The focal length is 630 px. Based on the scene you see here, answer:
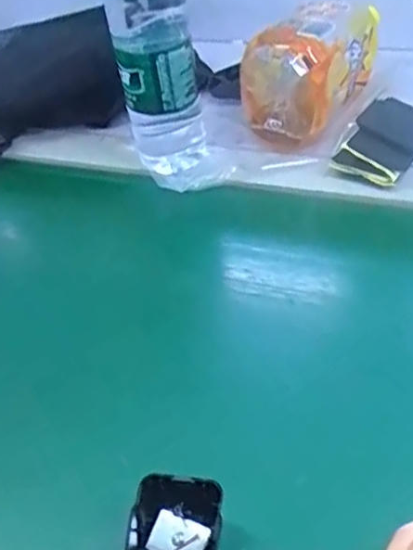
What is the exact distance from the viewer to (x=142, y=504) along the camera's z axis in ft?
1.06

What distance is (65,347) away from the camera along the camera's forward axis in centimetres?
71.3

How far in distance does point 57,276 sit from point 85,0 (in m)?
0.38

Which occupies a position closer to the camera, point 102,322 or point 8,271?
point 8,271

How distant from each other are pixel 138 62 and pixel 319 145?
18.6cm

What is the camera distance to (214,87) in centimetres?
69.7

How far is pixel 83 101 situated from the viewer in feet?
3.45

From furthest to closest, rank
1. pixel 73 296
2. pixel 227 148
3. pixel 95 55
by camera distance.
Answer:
pixel 95 55 > pixel 73 296 > pixel 227 148

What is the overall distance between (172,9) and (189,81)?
59mm

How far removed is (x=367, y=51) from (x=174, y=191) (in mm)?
236

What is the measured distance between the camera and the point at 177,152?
0.58 metres

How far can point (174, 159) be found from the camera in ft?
1.92

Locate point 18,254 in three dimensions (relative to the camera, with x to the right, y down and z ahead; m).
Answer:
(-0.180, -0.020, 0.615)

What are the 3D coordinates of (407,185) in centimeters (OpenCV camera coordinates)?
(17.0, -7.5, 52.5)

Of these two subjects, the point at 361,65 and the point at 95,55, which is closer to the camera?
the point at 361,65

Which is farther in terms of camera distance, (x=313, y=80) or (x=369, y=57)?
(x=369, y=57)

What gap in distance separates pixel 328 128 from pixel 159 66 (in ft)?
0.58

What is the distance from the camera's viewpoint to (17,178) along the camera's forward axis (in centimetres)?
59.4

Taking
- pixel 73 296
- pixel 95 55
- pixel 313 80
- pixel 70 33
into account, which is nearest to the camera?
pixel 313 80

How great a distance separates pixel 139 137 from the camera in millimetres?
587

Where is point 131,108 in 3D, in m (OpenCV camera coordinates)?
(-0.066, -0.148, 0.560)

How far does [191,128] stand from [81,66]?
461 millimetres

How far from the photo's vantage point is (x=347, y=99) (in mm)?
602
